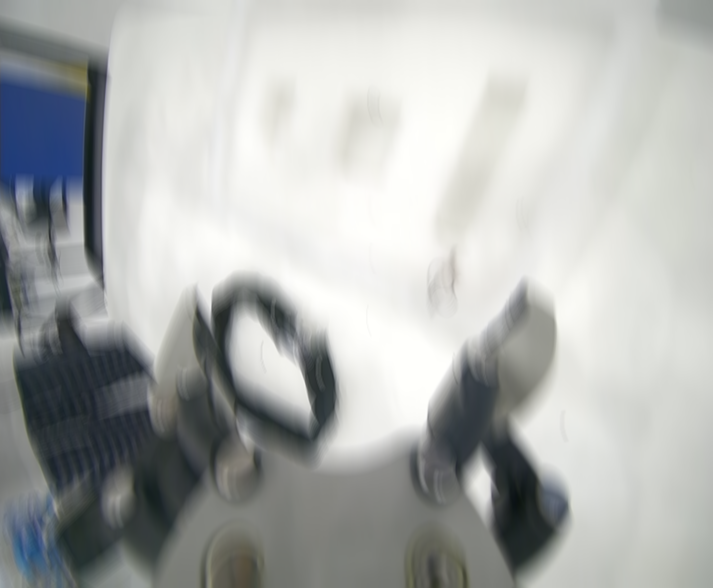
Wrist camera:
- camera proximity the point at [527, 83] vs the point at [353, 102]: point at [527, 83]
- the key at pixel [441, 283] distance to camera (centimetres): 19.0
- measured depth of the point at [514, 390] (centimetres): 7.6
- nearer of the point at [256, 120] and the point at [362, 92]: point at [362, 92]
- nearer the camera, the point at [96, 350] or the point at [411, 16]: point at [411, 16]
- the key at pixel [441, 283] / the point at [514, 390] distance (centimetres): 11.9
